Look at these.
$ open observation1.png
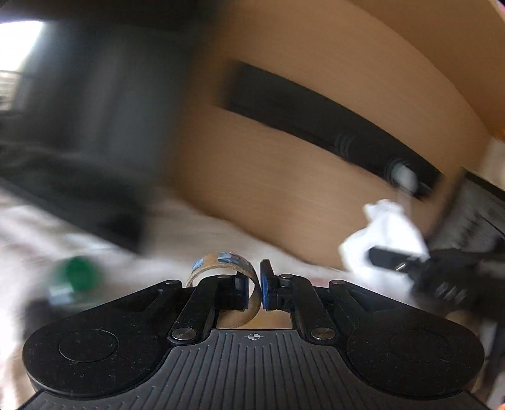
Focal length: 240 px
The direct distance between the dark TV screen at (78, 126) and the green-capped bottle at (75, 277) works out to 18.8 centimeters.
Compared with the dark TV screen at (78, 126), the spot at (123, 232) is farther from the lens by 5.6 centimeters.
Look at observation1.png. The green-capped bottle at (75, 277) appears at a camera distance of 22.1 centimeters.
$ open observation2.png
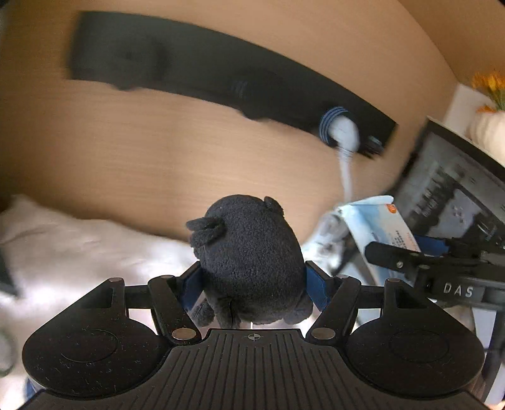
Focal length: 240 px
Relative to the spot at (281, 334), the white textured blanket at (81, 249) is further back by 18.9 centimeters.
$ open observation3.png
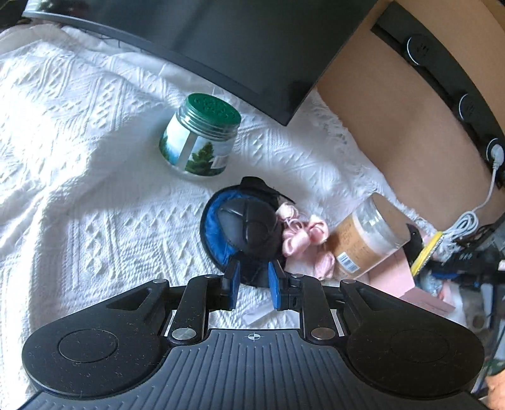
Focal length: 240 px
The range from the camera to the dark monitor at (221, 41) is 24.9 centimeters.
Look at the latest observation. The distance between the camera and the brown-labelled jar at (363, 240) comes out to 24.2 centimeters.
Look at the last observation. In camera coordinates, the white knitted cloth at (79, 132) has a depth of 17.3 centimeters.
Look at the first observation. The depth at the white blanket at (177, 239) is 36.8 centimeters.
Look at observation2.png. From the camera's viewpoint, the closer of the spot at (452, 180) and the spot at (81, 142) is the spot at (81, 142).
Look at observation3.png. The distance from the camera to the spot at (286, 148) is 35.2 centimeters.
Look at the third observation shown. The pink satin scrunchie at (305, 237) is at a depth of 23.8 centimeters.
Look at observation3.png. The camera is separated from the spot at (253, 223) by 22.9 centimeters.
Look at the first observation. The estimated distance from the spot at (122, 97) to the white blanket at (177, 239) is 23.3 centimeters.
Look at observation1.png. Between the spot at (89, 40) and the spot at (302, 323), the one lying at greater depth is the spot at (89, 40).
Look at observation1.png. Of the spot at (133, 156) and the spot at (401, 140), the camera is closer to the spot at (133, 156).
